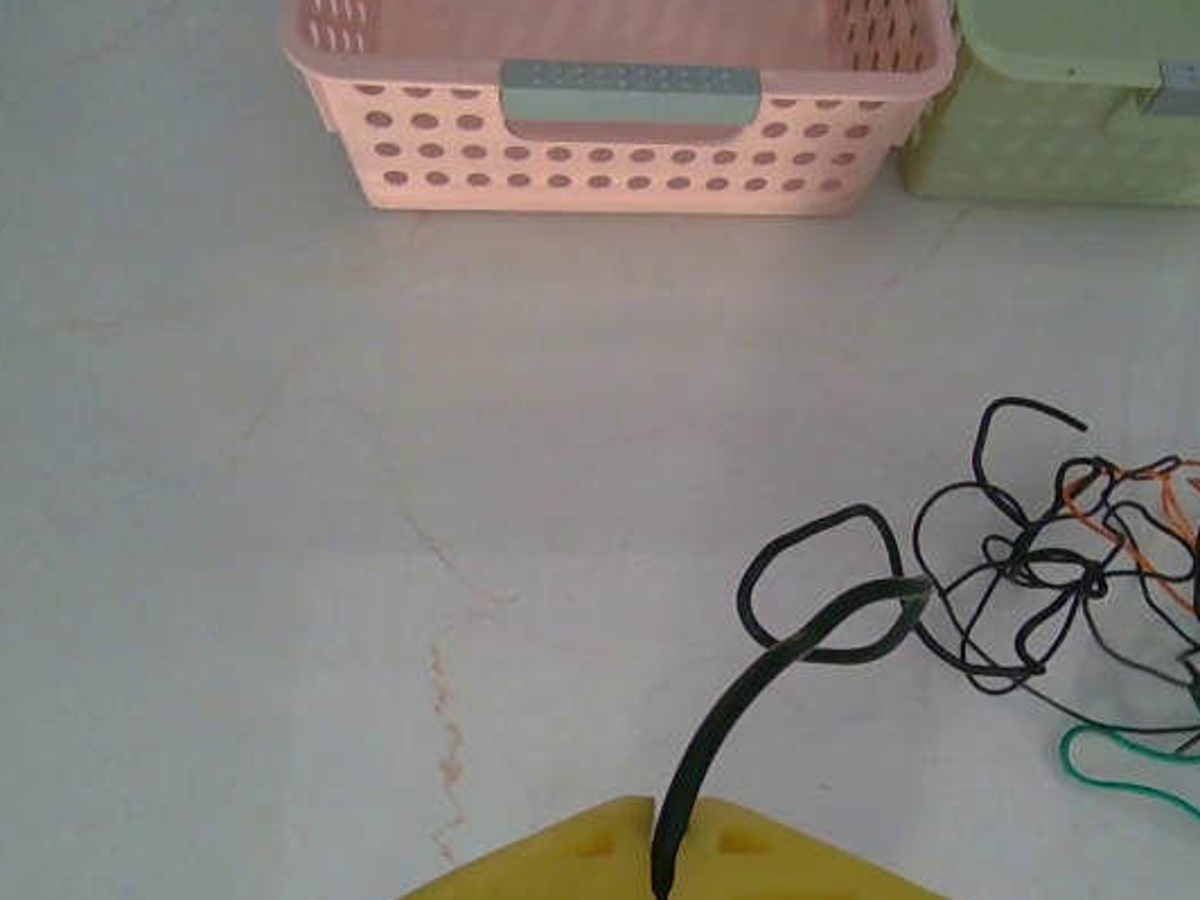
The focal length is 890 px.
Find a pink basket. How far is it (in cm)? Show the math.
Location: (765, 98)
Opposite edges: (312, 94), (937, 94)
Size in pixels = 937 - 312 = 625 px
Actual size ≈ 19.6 cm
Distance = focal length · actual size / size in pixels = 890 · 19.6 / 625 = 27.9 cm
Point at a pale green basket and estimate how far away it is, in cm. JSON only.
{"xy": [1106, 89], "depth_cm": 28.9}
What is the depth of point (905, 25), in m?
0.31
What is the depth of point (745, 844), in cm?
8.0
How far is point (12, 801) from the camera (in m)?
0.27
